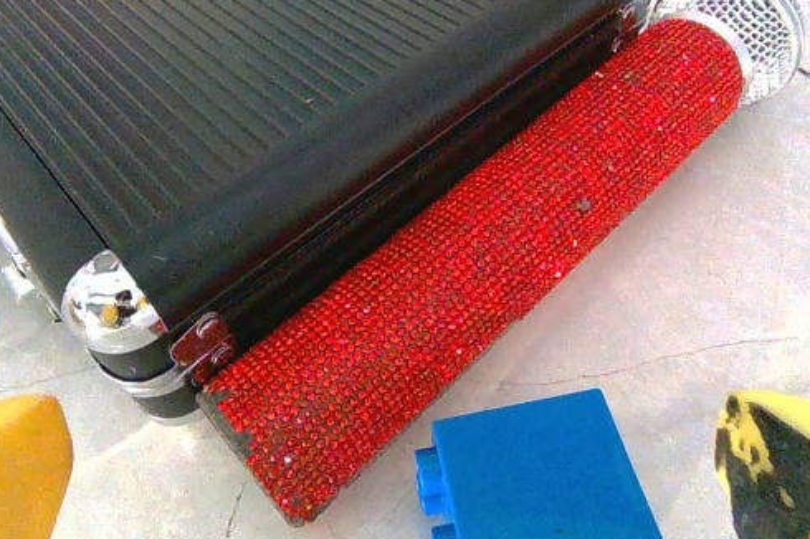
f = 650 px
Q1. gripper to the small blue brick move?? left right up down fwd back
Give it in centimetres.
A1. right by 2.9 centimetres, down by 4.0 centimetres and forward by 2.2 centimetres

